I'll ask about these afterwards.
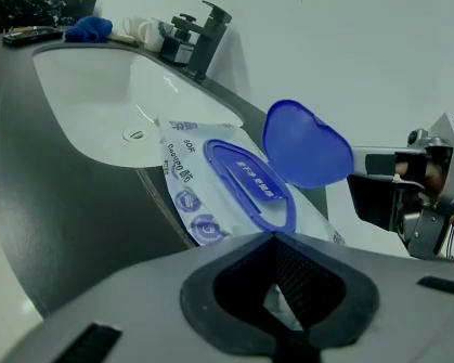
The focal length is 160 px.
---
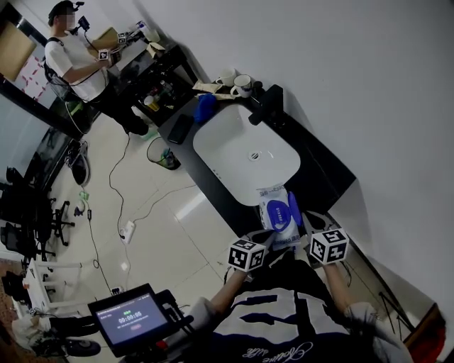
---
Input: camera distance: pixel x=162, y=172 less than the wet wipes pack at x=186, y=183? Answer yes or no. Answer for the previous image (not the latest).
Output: no
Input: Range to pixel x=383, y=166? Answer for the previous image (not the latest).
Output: The depth is 0.10 meters.
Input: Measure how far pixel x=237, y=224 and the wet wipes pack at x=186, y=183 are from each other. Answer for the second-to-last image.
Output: ~0.05 meters
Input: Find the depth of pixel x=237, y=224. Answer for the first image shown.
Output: The depth is 0.10 meters.
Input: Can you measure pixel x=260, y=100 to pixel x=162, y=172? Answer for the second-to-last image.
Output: 0.35 meters
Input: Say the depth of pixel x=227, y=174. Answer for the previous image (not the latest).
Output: Looks like 0.13 meters.
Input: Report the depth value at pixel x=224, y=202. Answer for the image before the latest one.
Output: 0.11 meters or so.
